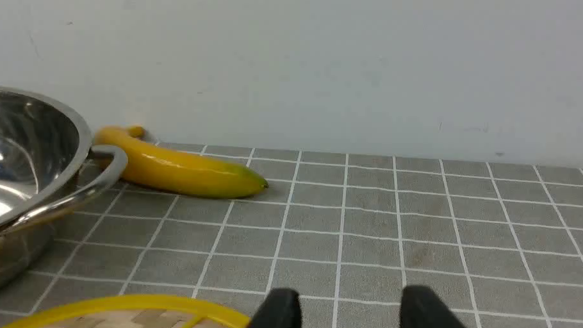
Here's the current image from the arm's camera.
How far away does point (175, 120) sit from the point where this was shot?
0.601m.
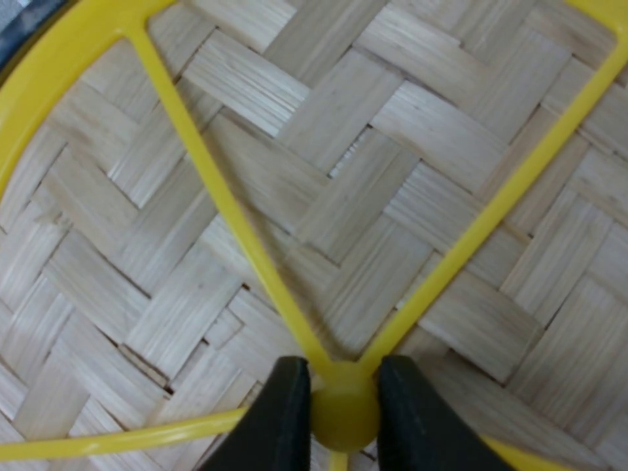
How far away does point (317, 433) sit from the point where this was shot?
0.107m.
